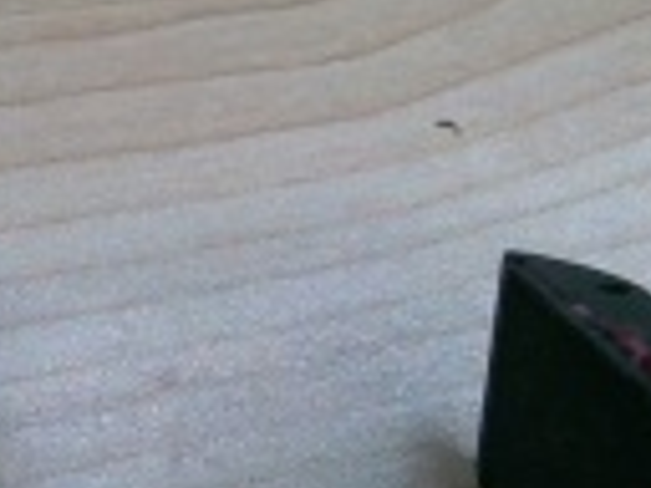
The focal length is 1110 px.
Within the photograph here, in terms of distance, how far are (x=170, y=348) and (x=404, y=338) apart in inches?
0.96

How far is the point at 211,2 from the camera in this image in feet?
0.46

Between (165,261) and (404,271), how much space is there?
26mm

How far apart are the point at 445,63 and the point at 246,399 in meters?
0.05

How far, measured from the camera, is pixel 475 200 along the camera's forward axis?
13.0cm

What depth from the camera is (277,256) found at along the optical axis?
121 millimetres

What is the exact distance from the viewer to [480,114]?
0.448 feet

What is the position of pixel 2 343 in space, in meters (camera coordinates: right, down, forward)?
(-0.033, 0.010, 0.110)

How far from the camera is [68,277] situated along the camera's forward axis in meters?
0.12

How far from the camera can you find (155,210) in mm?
122

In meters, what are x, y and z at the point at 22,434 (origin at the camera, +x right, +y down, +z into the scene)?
(-0.030, 0.019, 0.105)

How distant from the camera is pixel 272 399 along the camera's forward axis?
0.368 feet

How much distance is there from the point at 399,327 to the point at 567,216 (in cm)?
2.5

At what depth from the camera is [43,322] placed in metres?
0.11

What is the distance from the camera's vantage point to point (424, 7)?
0.475ft

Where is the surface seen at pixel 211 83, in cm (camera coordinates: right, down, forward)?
(-1.4, -1.9, 13.3)

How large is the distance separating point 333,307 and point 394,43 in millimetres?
39
